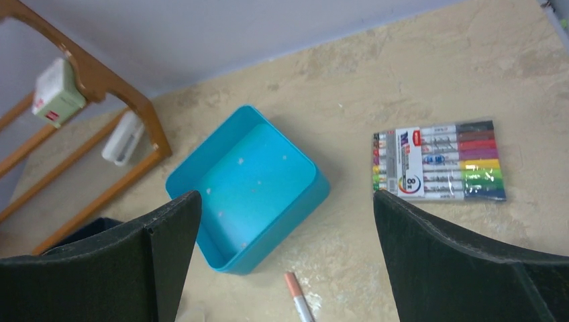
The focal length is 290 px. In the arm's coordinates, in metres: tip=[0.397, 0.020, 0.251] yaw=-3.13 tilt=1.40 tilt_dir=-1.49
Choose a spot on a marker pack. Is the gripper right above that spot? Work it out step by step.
Marker pack: at (435, 161)
Going straight down, the gripper lands at: (366, 267)
Offset right in the image ≈ 0.100 m
Offset up in the image ≈ 0.114 m
Image right, in the arm's axes = (cos(yaw), sin(yaw)) = (cos(-3.13), sin(-3.13)) = (-1.000, -0.012)
Image up, in the arm's axes = (-sin(yaw), cos(yaw)) = (0.012, -1.000)
Move = offset right × image right + offset up × image up = 0.100 × (-1.000, -0.012) + 0.114 × (0.012, -1.000) = (-0.099, -0.115) m
New position = tip + move = (0.397, 0.020) + (-0.099, -0.115) = (0.298, -0.095) m
Length of the move = √((-0.099)² + (-0.115)²) = 0.152 m
Lined up (within 0.02 m)? 0.152 ≥ 0.02, so no
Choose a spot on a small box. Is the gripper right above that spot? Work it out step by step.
Small box: at (58, 97)
Going straight down, the gripper lands at: (366, 267)
Offset right in the image ≈ -0.358 m
Offset up in the image ≈ 0.213 m
Image right, in the arm's axes = (cos(yaw), sin(yaw)) = (cos(-3.13), sin(-3.13)) = (-1.000, -0.012)
Image up, in the arm's axes = (-sin(yaw), cos(yaw)) = (0.012, -1.000)
Move = offset right × image right + offset up × image up = -0.358 × (-1.000, -0.012) + 0.213 × (0.012, -1.000) = (0.361, -0.209) m
New position = tip + move = (0.397, 0.020) + (0.361, -0.209) = (0.758, -0.189) m
Length of the move = √(0.361² + (-0.209)²) = 0.417 m
Lined up (within 0.02 m)? 0.417 ≥ 0.02, so no
